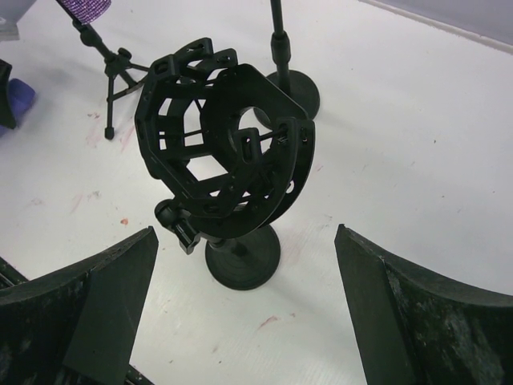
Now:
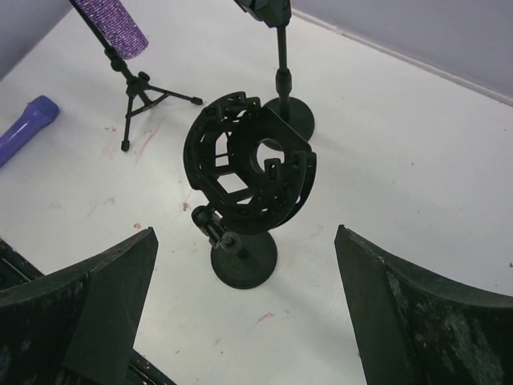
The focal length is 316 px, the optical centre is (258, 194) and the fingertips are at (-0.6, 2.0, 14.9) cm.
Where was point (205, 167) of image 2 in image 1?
[171, 147]
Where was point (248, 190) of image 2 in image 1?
[224, 177]
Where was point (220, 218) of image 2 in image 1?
[188, 215]
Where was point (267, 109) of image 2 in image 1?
[247, 67]
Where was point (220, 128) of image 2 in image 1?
[186, 95]
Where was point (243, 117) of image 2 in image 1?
[217, 80]
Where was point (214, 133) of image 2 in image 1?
[179, 102]
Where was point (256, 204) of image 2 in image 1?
[227, 197]
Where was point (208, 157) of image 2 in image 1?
[175, 135]
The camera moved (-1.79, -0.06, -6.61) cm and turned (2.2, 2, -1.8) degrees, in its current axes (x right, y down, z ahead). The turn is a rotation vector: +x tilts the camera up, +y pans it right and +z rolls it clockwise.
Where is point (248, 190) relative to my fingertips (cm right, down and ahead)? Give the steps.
Same point in image 1: (224, 177)
Lens distortion: small
With the camera's turn undone = (224, 177) rotated by (-2.2, -2, 1.8) degrees = (213, 188)
Disparity in x = 213 - 248 = -35 px
Pixels from centre = 213 - 258 = -45 px
Depth = (focal length * move right - pixels from centre * move ahead) / disparity = (316 * (-1.79) - (-45) * (-6.61)) / (-35) = (-565.64 - 297.45) / (-35) = -863.09 / (-35) = 24.7 cm
Right of the camera = (x - centre x) * depth / focal length = (248 - 258) * 24.7 / 316 = -0.8 cm
Down from the camera = (y - centre y) * depth / focal length = (190 - 194) * 24.7 / 316 = -0.3 cm
Offset = (right, down, depth) - fingertips = (-0.8, -0.3, 24.7) - (-0.6, 2.0, 14.9) = (-0.2, -2.3, 9.8) cm
Would the fingertips close on that exact spot? no
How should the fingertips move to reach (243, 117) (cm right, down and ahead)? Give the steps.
Same point in image 1: (217, 80)
Lens distortion: small
With the camera's turn undone = (217, 80) rotated by (-2.2, -2, 1.8) degrees = (210, 92)
Disparity in x = 210 - 243 = -33 px
Pixels from centre = 210 - 258 = -48 px
Depth = (focal length * move right - pixels from centre * move ahead) / disparity = (316 * (-1.79) - (-48) * (-6.61)) / (-33) = (-565.64 - 317.28) / (-33) = -882.92 / (-33) = 26.8 cm
Right of the camera = (x - centre x) * depth / focal length = (243 - 258) * 26.8 / 316 = -1.3 cm
Down from the camera = (y - centre y) * depth / focal length = (117 - 194) * 26.8 / 316 = -6.5 cm
Offset = (right, down, depth) - fingertips = (-1.3, -6.5, 26.8) - (-0.6, 2.0, 14.9) = (-0.7, -8.5, 11.9) cm
Would the fingertips close on that exact spot? no
